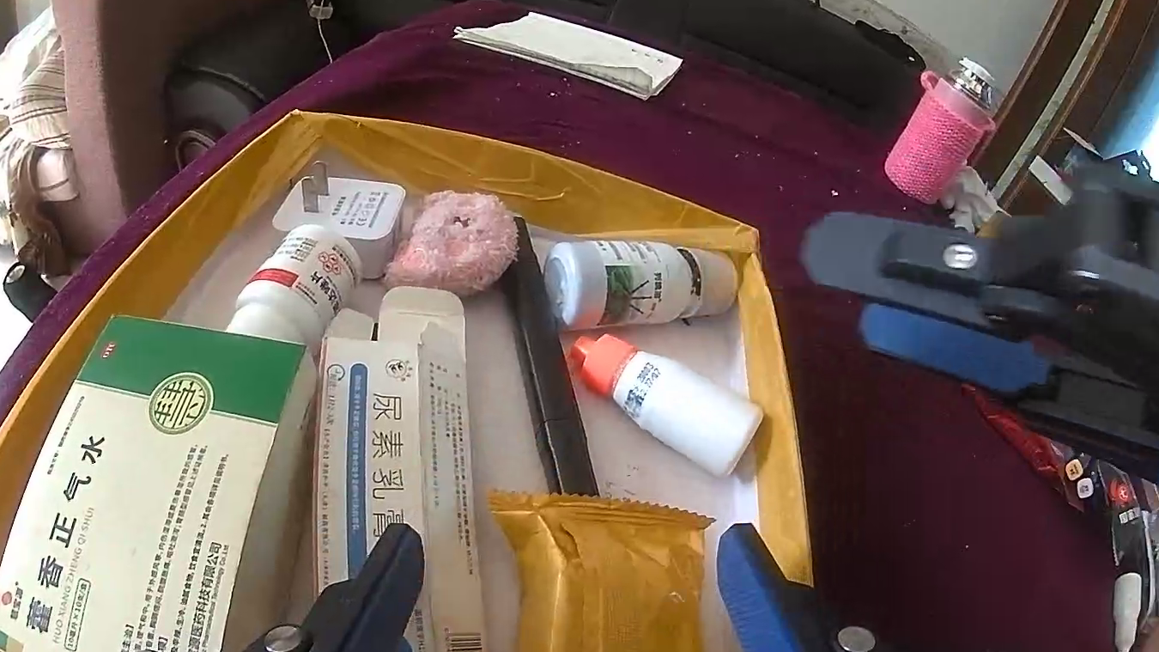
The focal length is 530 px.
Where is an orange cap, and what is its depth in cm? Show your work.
Location: (598, 359)
Endpoints: (583, 383), (612, 335)
Size in the image = sqrt((612 - 583)^2 + (383 - 335)^2) = 56 px
Actual size ≈ 1.9 cm
Distance = focal length * actual size / size in the image = 530 * 1.9 / 56 = 18.0 cm
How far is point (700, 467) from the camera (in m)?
0.177
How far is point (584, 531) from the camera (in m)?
0.130
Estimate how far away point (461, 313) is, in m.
0.171
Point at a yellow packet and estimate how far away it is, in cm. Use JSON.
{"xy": [608, 650], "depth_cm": 11.0}
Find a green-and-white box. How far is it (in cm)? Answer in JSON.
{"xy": [155, 522], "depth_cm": 8.4}
